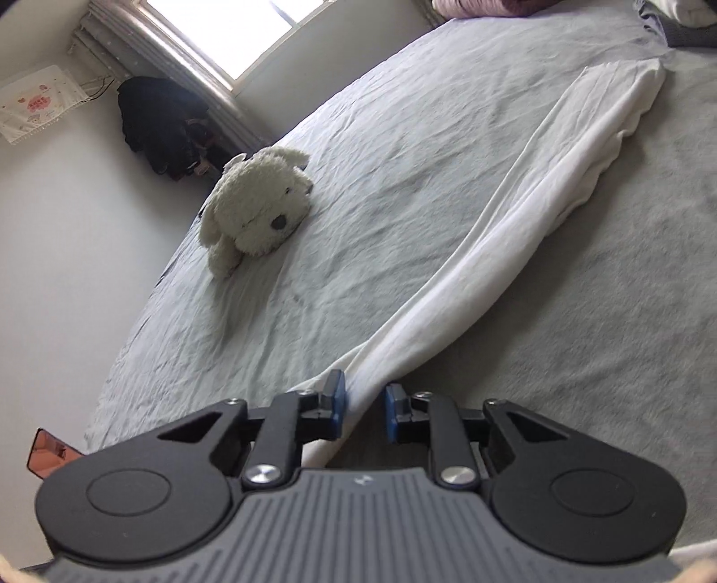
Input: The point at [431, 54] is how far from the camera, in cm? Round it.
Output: Roughly 64 cm.
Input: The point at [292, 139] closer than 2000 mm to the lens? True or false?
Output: True.
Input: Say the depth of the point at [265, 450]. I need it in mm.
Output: 64 mm or so.
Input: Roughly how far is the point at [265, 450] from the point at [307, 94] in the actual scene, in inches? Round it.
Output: 99 in or so.
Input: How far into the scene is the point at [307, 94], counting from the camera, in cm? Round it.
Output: The camera is 206 cm from the point at [307, 94].
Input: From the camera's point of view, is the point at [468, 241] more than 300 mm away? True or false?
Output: False.
